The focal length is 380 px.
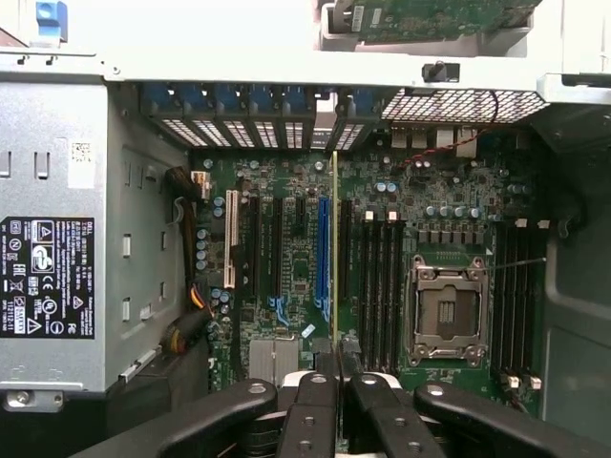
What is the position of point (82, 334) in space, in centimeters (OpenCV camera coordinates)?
(-11.7, 5.3, 19.7)

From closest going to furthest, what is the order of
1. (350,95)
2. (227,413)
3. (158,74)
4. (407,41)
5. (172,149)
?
(227,413)
(158,74)
(350,95)
(172,149)
(407,41)

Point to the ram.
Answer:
[334, 238]

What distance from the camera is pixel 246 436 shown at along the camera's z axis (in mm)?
93

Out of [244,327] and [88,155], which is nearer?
[88,155]

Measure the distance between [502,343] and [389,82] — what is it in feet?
0.896

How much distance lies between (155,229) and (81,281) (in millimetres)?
76

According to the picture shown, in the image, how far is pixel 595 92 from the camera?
0.209 meters

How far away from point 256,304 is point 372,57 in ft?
0.755

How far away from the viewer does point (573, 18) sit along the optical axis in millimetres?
361

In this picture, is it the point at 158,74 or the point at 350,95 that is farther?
the point at 350,95

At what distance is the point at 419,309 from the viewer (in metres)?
0.341

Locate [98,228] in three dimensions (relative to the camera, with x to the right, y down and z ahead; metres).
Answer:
(-0.108, -0.003, 0.196)

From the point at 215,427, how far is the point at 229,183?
0.273 meters

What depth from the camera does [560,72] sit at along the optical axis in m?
0.208

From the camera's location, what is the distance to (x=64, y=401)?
197 mm

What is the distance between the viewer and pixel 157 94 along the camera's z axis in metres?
0.223

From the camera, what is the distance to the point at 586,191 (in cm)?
30.1
